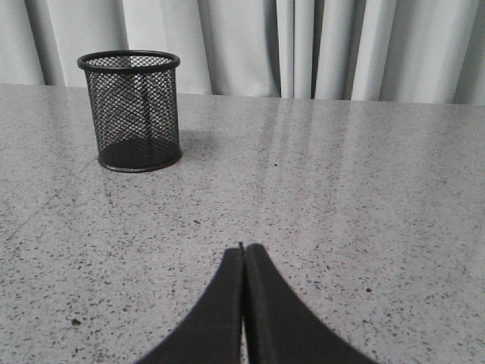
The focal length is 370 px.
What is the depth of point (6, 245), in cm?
24.7
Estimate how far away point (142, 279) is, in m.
0.22
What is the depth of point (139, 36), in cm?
58.8
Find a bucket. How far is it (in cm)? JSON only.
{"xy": [133, 110], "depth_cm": 32.6}
